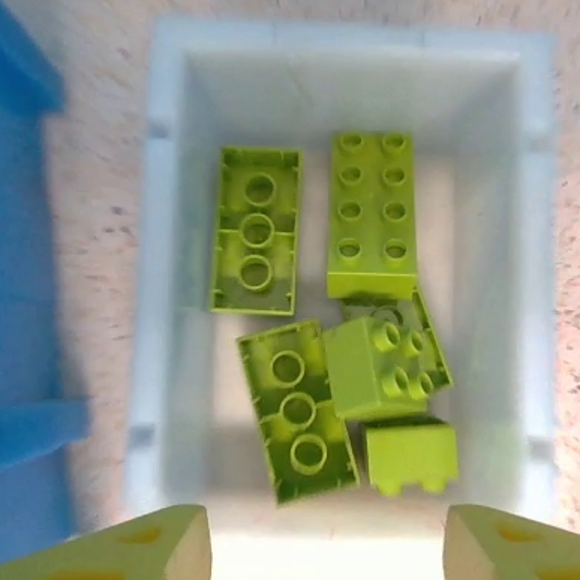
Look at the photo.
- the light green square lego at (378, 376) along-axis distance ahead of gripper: 9.8 centimeters.
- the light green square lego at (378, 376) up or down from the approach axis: Down.
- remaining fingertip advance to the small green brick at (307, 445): 10.5 centimeters.
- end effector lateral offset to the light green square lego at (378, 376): 1.8 centimeters to the right.
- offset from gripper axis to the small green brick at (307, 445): 0.6 centimeters to the left and 6.7 centimeters down.
